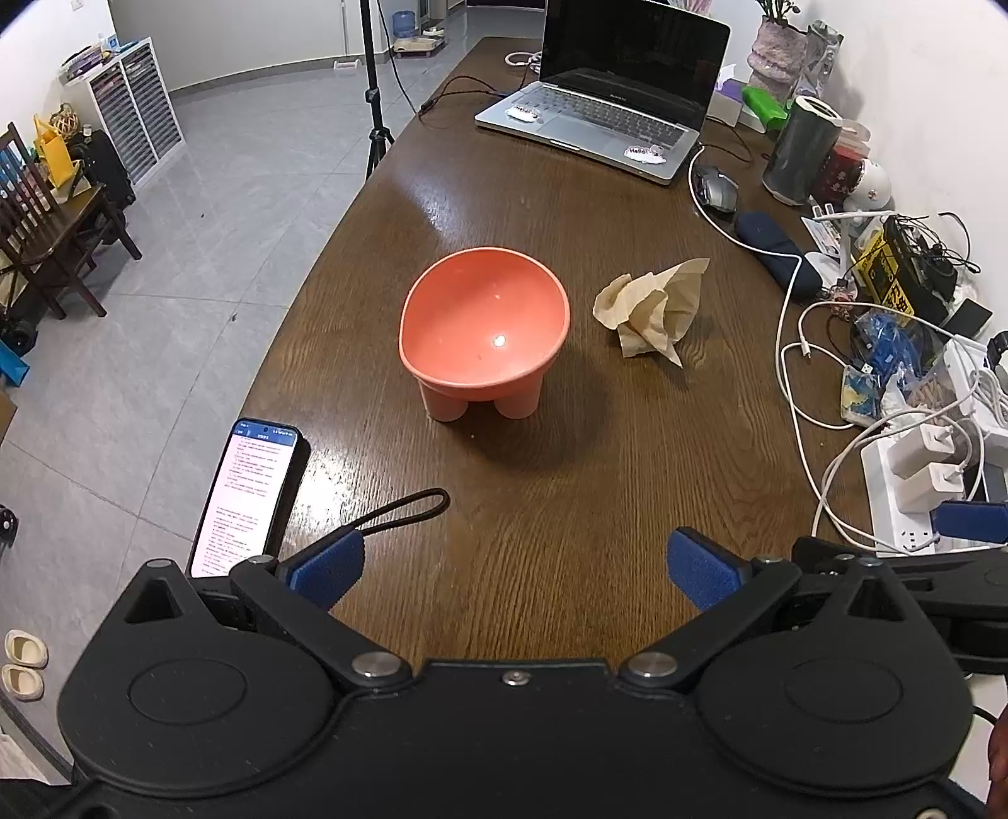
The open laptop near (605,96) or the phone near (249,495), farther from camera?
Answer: The open laptop is the farther one.
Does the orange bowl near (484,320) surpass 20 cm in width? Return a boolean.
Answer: False
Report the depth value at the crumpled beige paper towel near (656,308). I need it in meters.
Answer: Roughly 0.402 m.
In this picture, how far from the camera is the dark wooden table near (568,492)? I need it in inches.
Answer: 15.1 in, roughly.
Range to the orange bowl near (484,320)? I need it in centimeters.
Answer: About 39.9 cm from the camera.
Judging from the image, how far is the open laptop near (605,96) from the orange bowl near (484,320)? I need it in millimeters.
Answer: 617 mm
